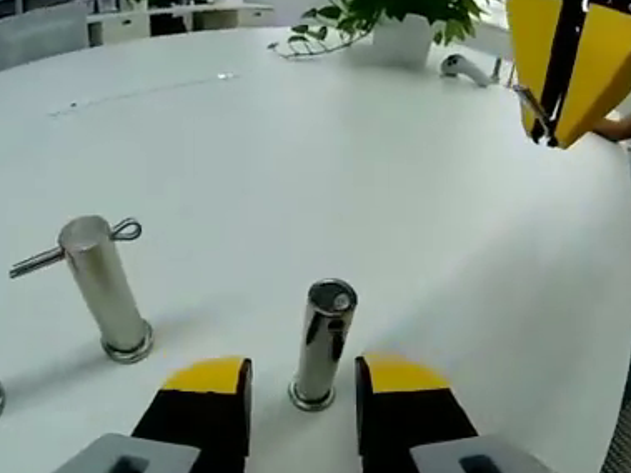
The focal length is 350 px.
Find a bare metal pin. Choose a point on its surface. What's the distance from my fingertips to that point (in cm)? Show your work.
Where the fingertips would meet: pixel (309, 368), depth ~ 11.6 cm
Bare metal pin: pixel (323, 340), depth ~ 9.7 cm
Forward = object depth - fingertip depth = 9.7 - 11.6 = -1.9 cm
Right of the fingertips ~ 0.3 cm
Down from the fingertips ~ -1.9 cm
Straight-line distance = sqrt(forward**2 + right**2 + down**2) = sqrt((-1.9)**2 + 0.3**2 + (-1.9)**2) = 2.7 cm
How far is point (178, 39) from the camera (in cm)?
88.7
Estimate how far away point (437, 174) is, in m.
0.30
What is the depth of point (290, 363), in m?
0.14
